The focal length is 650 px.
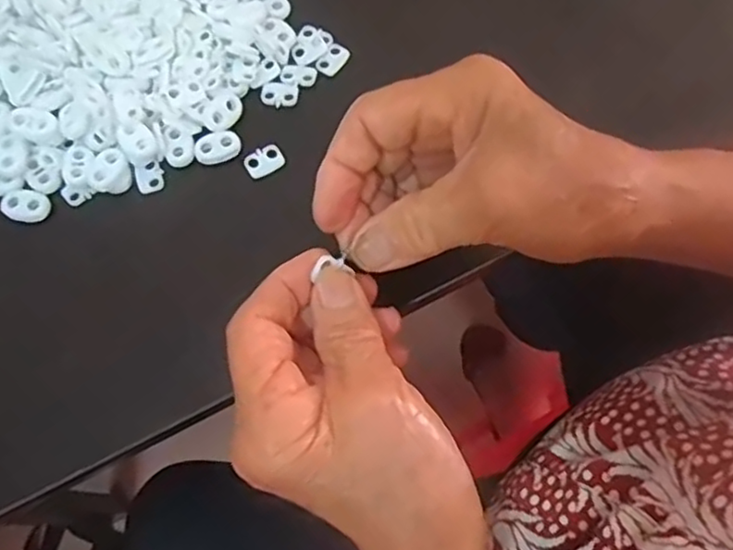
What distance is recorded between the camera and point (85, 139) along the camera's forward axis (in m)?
0.319

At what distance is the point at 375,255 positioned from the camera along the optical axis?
0.799ft

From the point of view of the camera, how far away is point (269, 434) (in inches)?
7.83

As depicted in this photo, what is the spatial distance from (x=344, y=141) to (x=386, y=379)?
87 mm

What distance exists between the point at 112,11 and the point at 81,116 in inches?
2.34

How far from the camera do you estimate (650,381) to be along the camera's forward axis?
0.361 metres

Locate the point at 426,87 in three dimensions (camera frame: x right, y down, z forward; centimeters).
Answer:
(2.1, -6.5, 22.5)

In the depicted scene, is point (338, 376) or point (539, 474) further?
point (539, 474)

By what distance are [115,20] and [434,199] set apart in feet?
0.683

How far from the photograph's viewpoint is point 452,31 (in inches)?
19.39

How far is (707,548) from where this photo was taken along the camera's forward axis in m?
0.230

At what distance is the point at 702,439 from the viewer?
0.297 m

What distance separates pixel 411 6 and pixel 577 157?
0.319 metres

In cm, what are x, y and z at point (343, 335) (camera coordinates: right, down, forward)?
(-0.8, 2.1, 23.0)

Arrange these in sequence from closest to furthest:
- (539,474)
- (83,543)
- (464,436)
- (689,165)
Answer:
(689,165), (539,474), (464,436), (83,543)

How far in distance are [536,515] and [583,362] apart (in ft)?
0.971

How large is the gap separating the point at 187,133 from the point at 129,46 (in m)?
0.053

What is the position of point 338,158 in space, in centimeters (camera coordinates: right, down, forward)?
(-1.0, -4.3, 23.9)

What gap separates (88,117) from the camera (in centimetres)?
31.4

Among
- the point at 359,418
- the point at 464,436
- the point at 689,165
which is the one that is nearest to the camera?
the point at 359,418

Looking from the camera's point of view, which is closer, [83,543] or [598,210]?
[598,210]

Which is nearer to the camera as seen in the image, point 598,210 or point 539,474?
point 598,210

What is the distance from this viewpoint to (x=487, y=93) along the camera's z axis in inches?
8.67
